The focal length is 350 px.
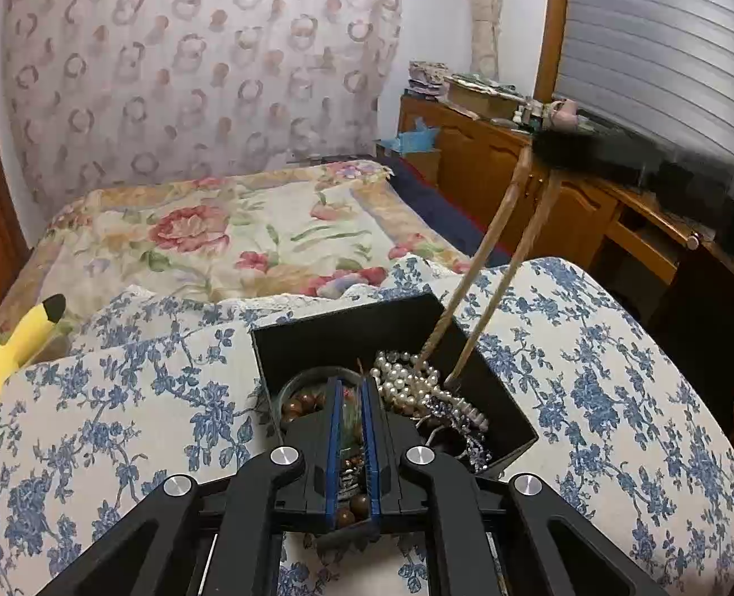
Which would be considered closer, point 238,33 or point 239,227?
point 239,227

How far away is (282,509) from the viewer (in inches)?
2.52

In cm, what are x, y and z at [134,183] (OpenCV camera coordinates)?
(-131.2, -65.7, 156.3)

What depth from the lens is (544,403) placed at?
0.809ft

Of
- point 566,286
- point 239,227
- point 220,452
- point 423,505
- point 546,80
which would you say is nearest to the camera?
point 423,505

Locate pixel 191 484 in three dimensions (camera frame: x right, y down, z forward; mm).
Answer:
(-40, 43, 63)

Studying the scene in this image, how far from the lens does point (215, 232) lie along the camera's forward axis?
2.994ft

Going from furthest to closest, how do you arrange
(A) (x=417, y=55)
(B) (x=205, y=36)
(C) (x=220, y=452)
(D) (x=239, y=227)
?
(A) (x=417, y=55)
(B) (x=205, y=36)
(D) (x=239, y=227)
(C) (x=220, y=452)

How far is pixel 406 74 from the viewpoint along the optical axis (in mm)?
1910

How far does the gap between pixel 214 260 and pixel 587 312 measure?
0.786 meters

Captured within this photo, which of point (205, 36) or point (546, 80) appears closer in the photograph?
point (205, 36)

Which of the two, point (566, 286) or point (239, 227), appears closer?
point (566, 286)

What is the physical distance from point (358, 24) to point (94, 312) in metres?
1.943

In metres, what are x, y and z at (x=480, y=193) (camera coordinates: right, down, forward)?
(0.579, -0.526, 1.632)

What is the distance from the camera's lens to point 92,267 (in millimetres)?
700

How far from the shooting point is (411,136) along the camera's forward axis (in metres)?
1.705

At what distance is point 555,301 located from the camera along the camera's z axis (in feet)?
1.146

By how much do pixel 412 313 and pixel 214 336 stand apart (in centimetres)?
16.0

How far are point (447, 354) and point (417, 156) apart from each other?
1.722 metres

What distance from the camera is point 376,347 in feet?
0.819

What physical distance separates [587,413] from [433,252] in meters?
0.715

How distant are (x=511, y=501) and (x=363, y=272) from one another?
28.41 inches

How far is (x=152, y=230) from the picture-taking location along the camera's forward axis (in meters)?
0.896
